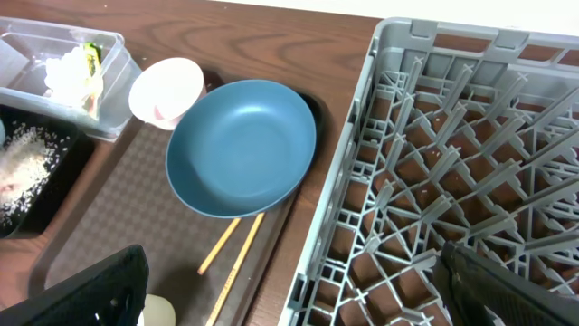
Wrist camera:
Estimate the distance that separates the dark blue bowl seen at <240, 149> and the black tray seen at <31, 221>. A rough figure will do. Don't use digits.
=> twelve inches
Across, is the dark blue bowl bigger than 10 inches? Answer yes or no.
=> no
